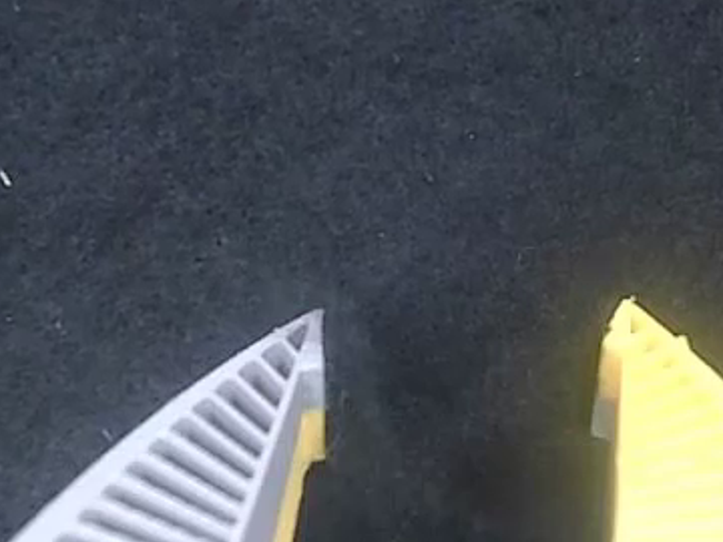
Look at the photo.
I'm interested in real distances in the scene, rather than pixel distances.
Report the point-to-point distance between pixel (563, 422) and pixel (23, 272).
Roughly 3.6 inches
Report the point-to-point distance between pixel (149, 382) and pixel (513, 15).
Roughly 3.4 inches
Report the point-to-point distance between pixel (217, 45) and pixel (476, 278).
Roughly 2.3 inches
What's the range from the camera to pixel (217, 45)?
Roughly 5.8 inches
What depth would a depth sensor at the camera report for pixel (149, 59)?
Roughly 5.8 inches
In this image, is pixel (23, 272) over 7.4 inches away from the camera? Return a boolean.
False
